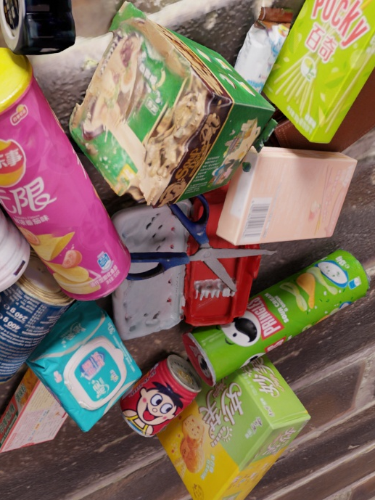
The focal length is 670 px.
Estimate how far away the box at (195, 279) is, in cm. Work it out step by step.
Edges: (215, 189), (214, 325)
Physical size across the line of sight: about 14.0 cm
Size in pixels = sqrt((215 - 214)^2 + (325 - 189)^2) = 136 px
Depth = focal length * physical size / size in pixels = 670 * 14.0 / 136 = 69.0 cm
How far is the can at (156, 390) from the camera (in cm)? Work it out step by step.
Edges: (128, 425), (192, 366)
Physical size across the line of sight: about 11.1 cm
Size in pixels = sqrt((192 - 128)^2 + (425 - 366)^2) = 87 px
Depth = focal length * physical size / size in pixels = 670 * 11.1 / 87 = 85.5 cm
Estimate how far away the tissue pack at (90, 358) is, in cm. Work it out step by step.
Edges: (53, 326), (118, 400)
Physical size across the line of sight: about 10.5 cm
Size in pixels = sqrt((118 - 53)^2 + (400 - 326)^2) = 98 px
Depth = focal length * physical size / size in pixels = 670 * 10.5 / 98 = 71.8 cm
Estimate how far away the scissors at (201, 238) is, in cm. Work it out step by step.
Edges: (203, 194), (135, 280)
Physical size across the line of sight: about 10.3 cm
Size in pixels = sqrt((203 - 135)^2 + (280 - 194)^2) = 110 px
Depth = focal length * physical size / size in pixels = 670 * 10.3 / 110 = 62.7 cm
